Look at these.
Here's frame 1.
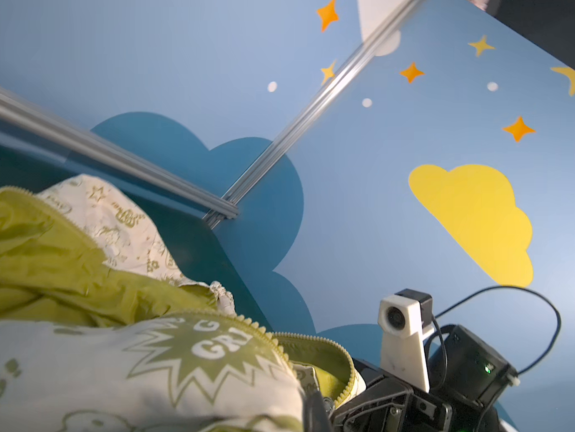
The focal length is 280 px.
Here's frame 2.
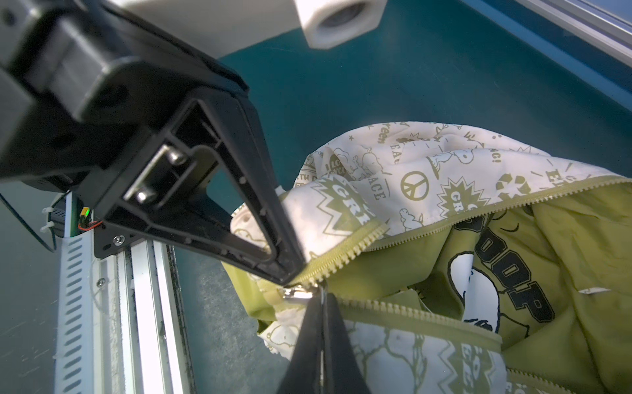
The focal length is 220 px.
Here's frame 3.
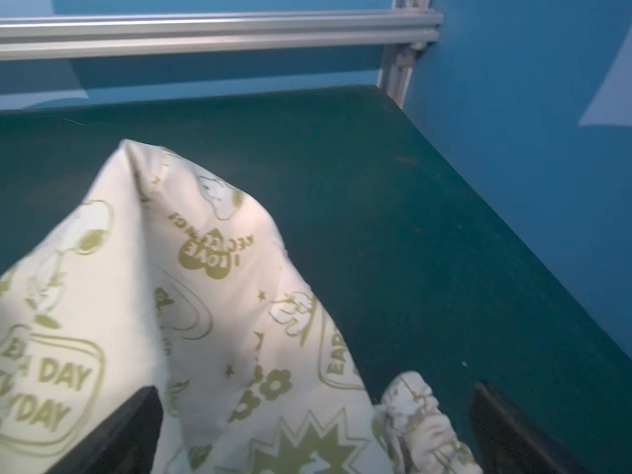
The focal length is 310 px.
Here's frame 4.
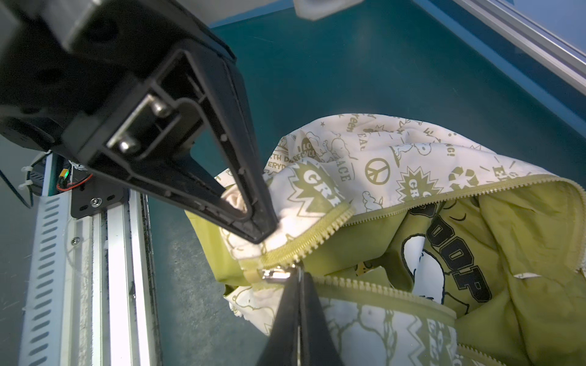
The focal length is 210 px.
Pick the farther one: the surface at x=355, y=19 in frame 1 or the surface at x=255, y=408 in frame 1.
Probably the surface at x=355, y=19 in frame 1.

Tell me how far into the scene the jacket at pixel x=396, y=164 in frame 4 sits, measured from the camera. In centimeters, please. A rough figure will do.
Estimated at 25 centimeters.

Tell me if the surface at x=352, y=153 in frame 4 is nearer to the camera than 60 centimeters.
yes

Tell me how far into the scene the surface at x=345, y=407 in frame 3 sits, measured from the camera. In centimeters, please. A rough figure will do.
About 15 centimeters from the camera.

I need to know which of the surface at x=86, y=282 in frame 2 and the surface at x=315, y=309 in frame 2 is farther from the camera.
That's the surface at x=86, y=282 in frame 2.

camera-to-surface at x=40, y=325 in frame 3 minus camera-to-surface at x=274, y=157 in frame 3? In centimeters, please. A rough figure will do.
-20 centimeters, approximately.

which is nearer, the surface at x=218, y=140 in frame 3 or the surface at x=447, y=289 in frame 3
the surface at x=447, y=289 in frame 3

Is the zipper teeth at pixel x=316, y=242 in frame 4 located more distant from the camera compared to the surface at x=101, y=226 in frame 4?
no

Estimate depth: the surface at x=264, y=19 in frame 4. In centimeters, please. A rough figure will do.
I'd say 51 centimeters.

